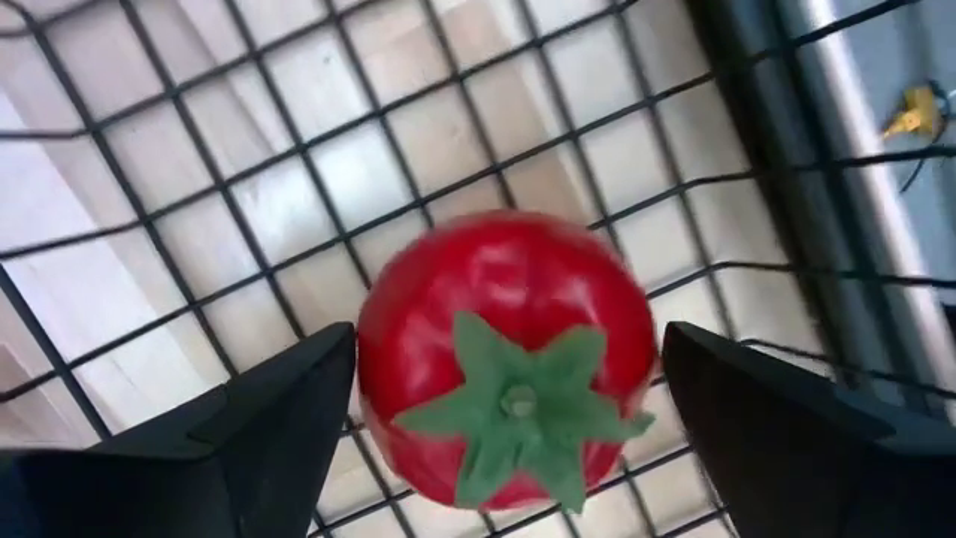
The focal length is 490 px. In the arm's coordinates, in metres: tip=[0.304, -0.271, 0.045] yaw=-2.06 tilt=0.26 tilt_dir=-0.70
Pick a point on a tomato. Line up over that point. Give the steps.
Tomato: at (510, 351)
Going straight down, the gripper lands at: (521, 347)
Gap right in the picture ≈ -0.005 m
Gap up in the picture ≈ 0.004 m
Picture right, in the arm's axes = (cos(yaw), sin(yaw)) = (cos(-2.06), sin(-2.06)) = (-0.470, -0.883)
Picture up, in the arm's axes = (-sin(yaw), cos(yaw)) = (0.883, -0.470)
Move = gap right × picture right + gap up × picture up = -0.005 × (-0.470, -0.883) + 0.004 × (0.883, -0.470) = (0.006, 0.003) m
Goal = tip + move = (0.304, -0.271) + (0.006, 0.003) = (0.310, -0.268) m
Distance to move = √(0.006² + 0.003²) = 0.007 m
Already lined up (within 0.02 m)? 0.007 < 0.02, so yes
